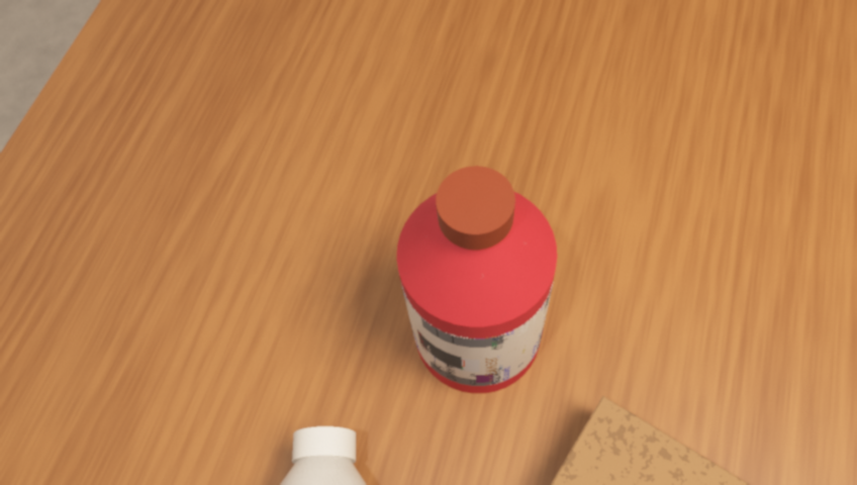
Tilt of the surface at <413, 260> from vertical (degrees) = 37
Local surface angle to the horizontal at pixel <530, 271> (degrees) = 53
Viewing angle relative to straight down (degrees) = 27
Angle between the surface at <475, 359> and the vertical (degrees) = 0
